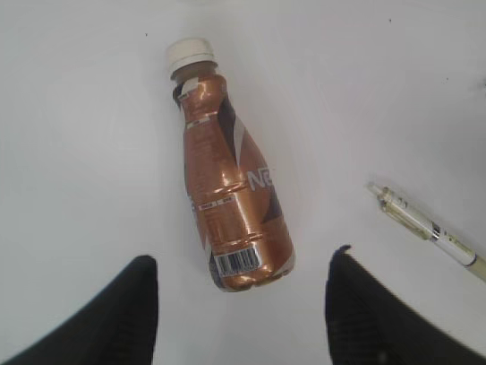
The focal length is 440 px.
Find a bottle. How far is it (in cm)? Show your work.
Location: (244, 234)
Edges: (187, 39), (259, 285)
Size in pixels = √((259 − 187)² + (285 − 39)²) = 256 px
True size ≈ 16.3 cm
Depth = focal length × true size / size in pixels = 440 × 16.3 / 256 = 28.0 cm
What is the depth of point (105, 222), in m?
0.314
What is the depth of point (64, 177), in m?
0.313
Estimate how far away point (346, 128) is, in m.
0.335
